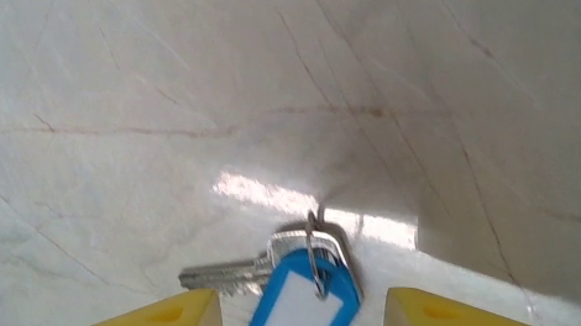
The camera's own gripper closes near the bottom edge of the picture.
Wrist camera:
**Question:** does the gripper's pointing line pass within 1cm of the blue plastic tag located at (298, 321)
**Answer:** no

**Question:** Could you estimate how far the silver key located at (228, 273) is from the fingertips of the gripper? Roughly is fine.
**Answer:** approximately 4cm

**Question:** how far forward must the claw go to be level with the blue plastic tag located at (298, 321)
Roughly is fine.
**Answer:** approximately 2cm

